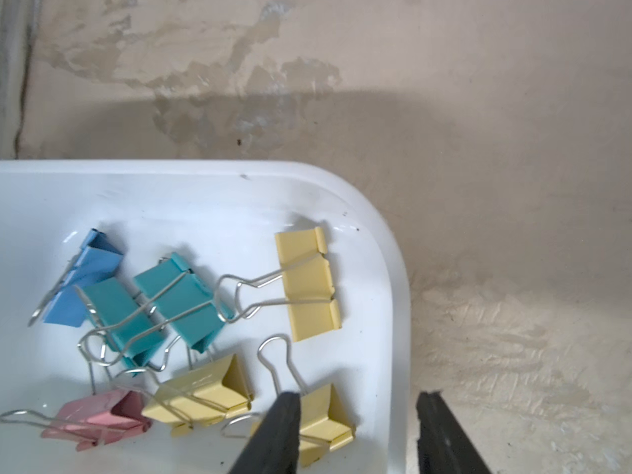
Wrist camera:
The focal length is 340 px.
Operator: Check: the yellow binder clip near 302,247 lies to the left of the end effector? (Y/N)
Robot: Y
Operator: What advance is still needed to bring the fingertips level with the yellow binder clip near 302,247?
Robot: 93 mm
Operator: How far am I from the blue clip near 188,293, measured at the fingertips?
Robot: 139 mm
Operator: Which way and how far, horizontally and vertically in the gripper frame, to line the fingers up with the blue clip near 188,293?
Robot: left by 98 mm / down by 32 mm
